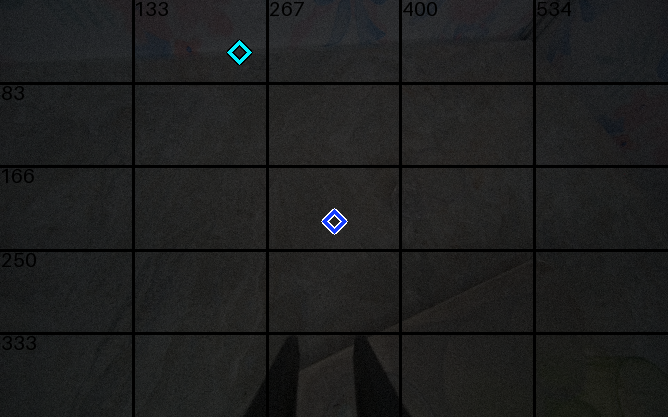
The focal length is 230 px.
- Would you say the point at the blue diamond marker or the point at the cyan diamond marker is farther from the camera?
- the point at the cyan diamond marker
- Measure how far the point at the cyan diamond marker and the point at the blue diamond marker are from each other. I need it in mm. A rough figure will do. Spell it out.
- three hundred two millimetres
